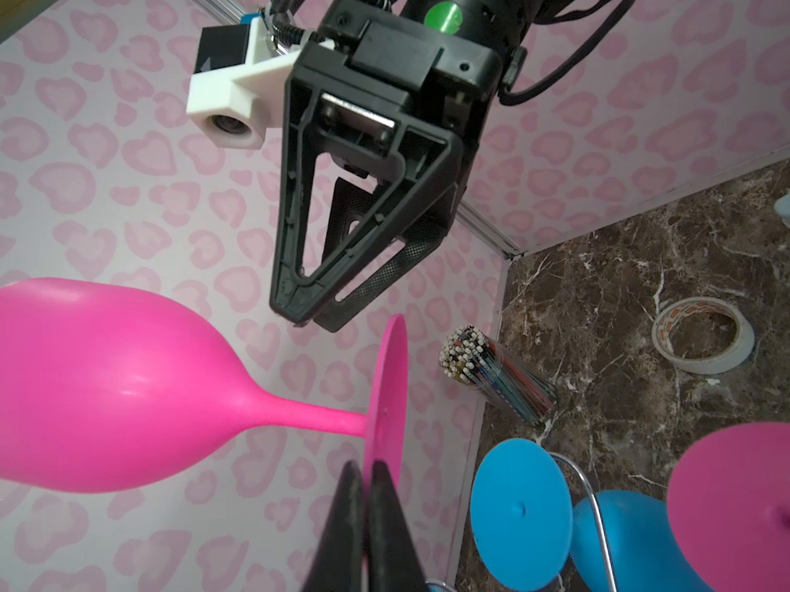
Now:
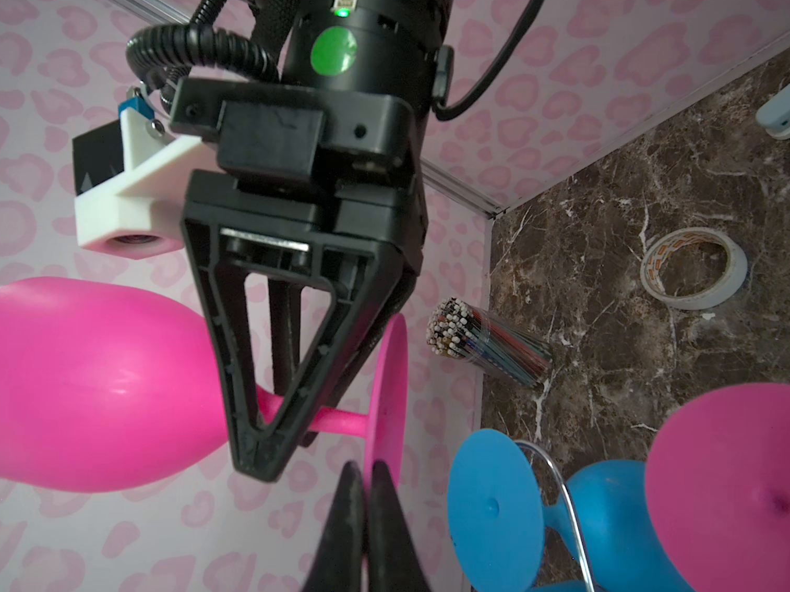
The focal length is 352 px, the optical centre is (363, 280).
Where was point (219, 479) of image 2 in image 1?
[225, 460]
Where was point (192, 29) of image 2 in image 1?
moved
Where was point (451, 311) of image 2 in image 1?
[468, 338]
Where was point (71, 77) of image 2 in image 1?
[148, 62]
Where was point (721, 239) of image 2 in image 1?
[732, 312]
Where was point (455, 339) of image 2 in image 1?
[469, 364]
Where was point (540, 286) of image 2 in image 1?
[551, 330]
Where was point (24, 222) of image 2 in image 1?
[85, 185]
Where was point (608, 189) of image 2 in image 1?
[627, 249]
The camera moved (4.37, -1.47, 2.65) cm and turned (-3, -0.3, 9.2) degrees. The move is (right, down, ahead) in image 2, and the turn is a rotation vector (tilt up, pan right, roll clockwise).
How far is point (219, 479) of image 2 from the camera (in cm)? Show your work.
In image 1: (225, 460)
Lens distortion: small, but non-square pixels can throw off triangulation
Depth: about 48.0 cm
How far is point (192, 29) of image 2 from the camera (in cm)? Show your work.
In image 1: it moved, so can't triangulate
Depth: about 9.8 cm
